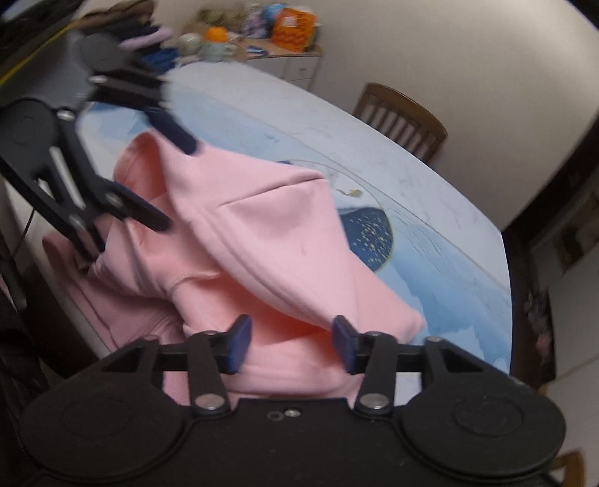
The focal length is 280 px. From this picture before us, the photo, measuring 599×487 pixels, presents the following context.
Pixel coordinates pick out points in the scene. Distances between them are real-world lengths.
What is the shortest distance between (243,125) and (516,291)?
256.2 centimetres

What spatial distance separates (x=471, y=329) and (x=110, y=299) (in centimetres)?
50.5

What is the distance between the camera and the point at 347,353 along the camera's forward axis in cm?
10.3

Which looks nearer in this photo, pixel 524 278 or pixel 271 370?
pixel 271 370

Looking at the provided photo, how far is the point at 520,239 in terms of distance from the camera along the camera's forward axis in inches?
99.75

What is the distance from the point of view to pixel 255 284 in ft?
0.590

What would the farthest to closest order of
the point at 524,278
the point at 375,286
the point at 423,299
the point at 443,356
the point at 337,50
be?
1. the point at 524,278
2. the point at 337,50
3. the point at 423,299
4. the point at 375,286
5. the point at 443,356

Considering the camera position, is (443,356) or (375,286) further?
(375,286)

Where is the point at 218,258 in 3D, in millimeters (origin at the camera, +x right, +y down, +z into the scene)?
(-53, -1, 183)

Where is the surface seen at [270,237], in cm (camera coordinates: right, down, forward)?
(-2.1, -1.8, 21.9)

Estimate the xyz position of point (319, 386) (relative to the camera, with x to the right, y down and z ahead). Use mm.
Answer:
(13, 76, 156)

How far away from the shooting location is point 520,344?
156.3 centimetres

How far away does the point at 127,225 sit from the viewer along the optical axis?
0.671ft

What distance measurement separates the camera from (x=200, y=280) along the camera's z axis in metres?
0.193

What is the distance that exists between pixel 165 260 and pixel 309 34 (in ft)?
4.156

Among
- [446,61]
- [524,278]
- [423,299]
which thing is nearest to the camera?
[423,299]

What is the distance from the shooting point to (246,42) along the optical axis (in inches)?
36.30

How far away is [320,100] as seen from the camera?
28.54 inches

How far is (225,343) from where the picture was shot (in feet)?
0.332

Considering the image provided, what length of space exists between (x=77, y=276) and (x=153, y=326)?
0.360 ft

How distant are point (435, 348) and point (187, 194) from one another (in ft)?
0.694

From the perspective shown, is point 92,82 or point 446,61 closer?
point 92,82

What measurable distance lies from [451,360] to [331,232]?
0.208 metres
